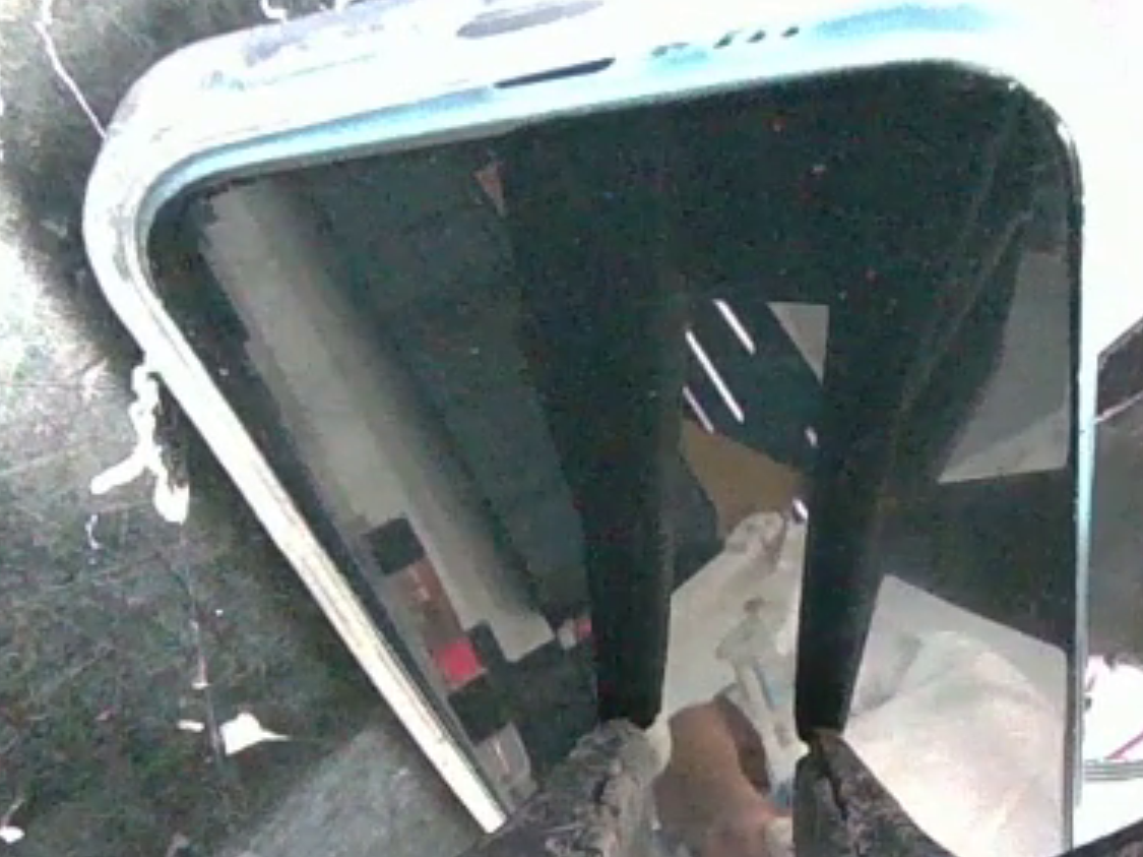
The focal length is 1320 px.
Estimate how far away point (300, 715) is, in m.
0.141
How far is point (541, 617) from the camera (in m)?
0.137
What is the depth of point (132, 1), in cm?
9.8
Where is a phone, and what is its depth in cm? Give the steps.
Position in the image: (586, 245)
Endpoints: (156, 379), (1089, 379)
Apparent size = 1089 - 156 = 933 px
Real size ~ 7.7 cm
Depth = focal length * real size / apparent size = 1320 * 7.7 / 933 = 10.9 cm
